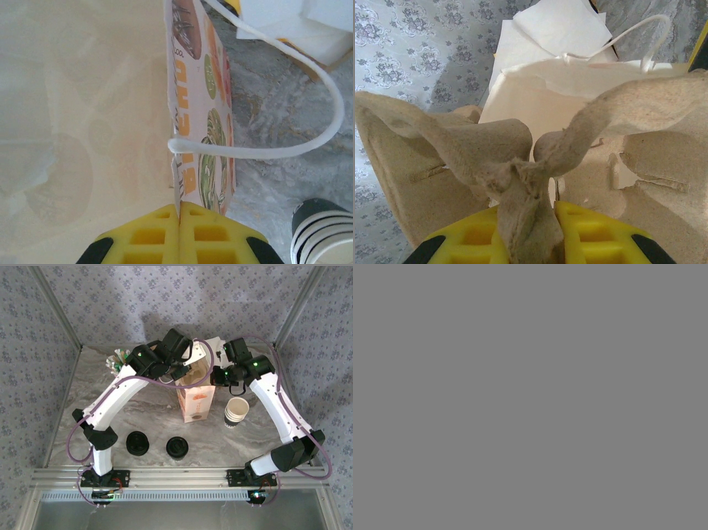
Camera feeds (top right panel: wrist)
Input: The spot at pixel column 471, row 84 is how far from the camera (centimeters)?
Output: 59.1 centimeters
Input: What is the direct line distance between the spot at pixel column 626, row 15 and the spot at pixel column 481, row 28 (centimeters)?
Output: 33.8 centimeters
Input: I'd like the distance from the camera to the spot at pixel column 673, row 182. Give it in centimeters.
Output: 10.8 centimeters
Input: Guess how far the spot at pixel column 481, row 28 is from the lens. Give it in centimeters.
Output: 53.8 centimeters
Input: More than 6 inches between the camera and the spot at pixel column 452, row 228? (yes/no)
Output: no
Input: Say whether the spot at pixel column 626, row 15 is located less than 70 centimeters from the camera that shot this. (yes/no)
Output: yes
